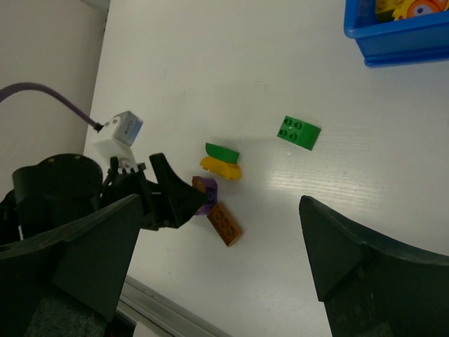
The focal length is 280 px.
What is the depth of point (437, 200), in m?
0.282
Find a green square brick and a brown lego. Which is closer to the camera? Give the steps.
Green square brick: pixel (295, 131), depth ≈ 36.6 cm
Brown lego: pixel (225, 225), depth ≈ 42.9 cm
Comparison: 36.6 < 42.9
Answer: green square brick
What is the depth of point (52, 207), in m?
0.234
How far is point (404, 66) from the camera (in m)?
0.315
